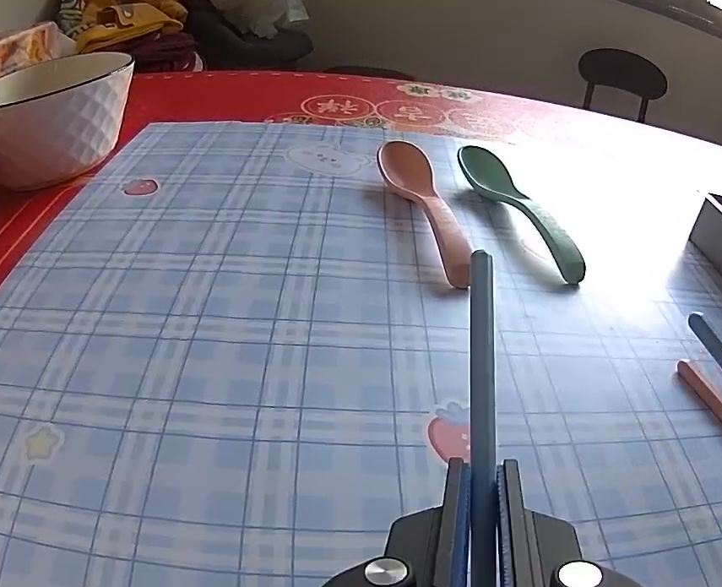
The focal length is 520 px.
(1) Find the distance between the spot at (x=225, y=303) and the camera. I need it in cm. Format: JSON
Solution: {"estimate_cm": 23.8}
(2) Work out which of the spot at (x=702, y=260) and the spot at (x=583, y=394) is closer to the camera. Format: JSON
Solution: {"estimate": "spot at (x=583, y=394)"}
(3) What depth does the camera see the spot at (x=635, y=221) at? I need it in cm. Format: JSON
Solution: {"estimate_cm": 34.9}
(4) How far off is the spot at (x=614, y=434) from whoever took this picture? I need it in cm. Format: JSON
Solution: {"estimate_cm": 18.4}
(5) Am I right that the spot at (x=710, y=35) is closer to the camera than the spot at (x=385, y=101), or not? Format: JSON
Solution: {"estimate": false}
